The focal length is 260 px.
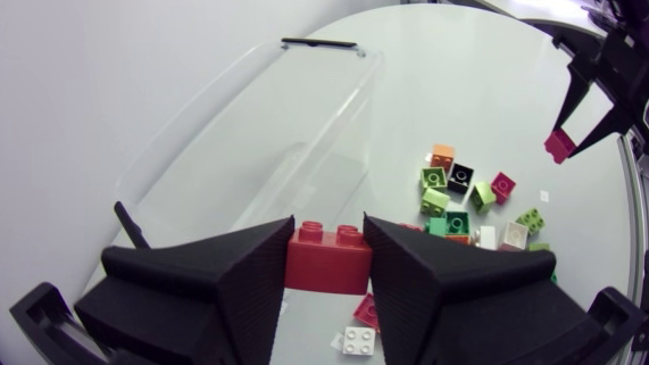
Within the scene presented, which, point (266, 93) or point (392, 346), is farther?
point (266, 93)

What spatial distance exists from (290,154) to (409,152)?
0.630 feet

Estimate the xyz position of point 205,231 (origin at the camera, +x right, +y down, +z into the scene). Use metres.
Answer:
(-0.163, 0.070, 0.323)

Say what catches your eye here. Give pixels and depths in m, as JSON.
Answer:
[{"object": "red duplo brick", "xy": [330, 260], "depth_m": 0.096}]

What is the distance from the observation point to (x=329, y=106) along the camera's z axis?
33.9 cm

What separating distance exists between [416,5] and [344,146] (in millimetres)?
799

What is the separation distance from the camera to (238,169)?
1.134 feet

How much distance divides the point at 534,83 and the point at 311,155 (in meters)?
0.56

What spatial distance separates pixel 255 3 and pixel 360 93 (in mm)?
510

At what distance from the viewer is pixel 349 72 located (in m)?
0.27

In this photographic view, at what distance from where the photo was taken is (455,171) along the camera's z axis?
0.32 meters

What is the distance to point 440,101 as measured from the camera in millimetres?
421

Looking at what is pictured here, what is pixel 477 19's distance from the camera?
593 millimetres

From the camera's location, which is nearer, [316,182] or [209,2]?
[316,182]

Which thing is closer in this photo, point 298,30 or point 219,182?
point 219,182

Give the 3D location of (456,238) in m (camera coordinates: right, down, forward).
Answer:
(0.151, 0.068, 0.267)

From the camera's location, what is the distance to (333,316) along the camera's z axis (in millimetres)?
271

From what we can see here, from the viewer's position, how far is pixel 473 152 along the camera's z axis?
34.8 cm
